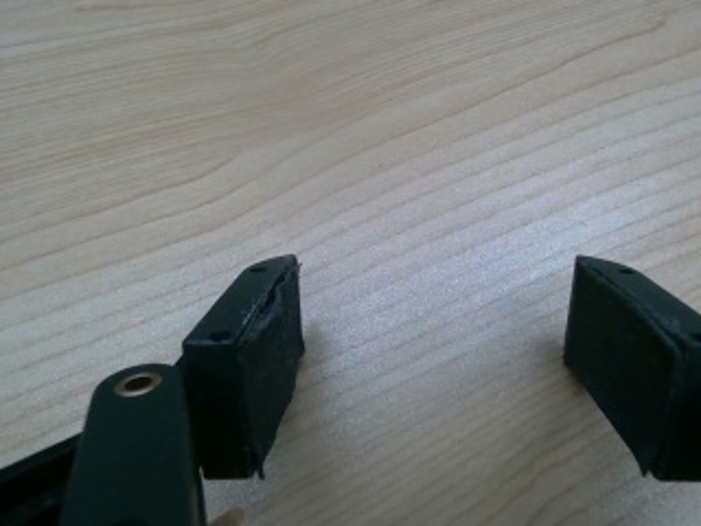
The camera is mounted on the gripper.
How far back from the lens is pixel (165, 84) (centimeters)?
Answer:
roughly 16.0 cm
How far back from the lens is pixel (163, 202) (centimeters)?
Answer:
roughly 13.5 cm
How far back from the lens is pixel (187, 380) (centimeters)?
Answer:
roughly 7.0 cm
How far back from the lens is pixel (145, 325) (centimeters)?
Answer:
roughly 11.6 cm
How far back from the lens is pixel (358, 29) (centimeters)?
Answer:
roughly 16.9 cm
